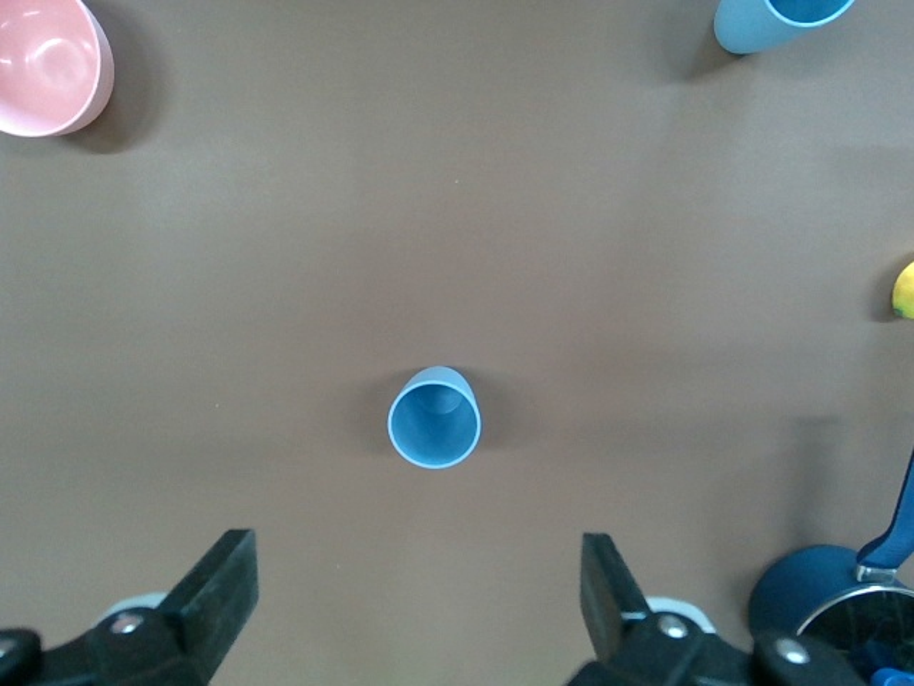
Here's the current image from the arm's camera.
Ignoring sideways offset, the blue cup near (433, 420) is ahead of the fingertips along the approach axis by 0.39 metres.
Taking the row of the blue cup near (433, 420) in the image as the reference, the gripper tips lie below it.
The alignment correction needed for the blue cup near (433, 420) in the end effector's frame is 0.01 metres left and 0.06 metres down.
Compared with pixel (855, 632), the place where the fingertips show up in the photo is higher.
